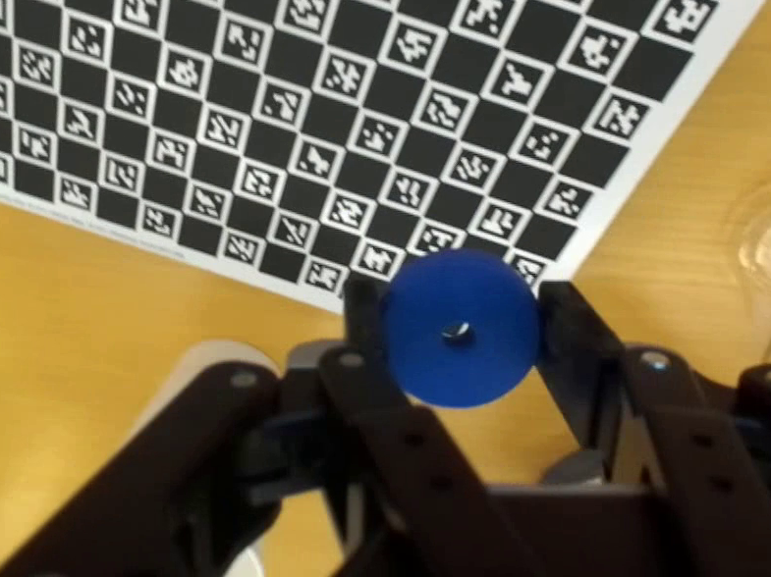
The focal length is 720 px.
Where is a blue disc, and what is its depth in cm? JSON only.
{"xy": [460, 287], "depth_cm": 15.9}
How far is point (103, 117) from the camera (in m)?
0.304
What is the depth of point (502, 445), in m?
0.389
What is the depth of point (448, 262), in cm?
15.9
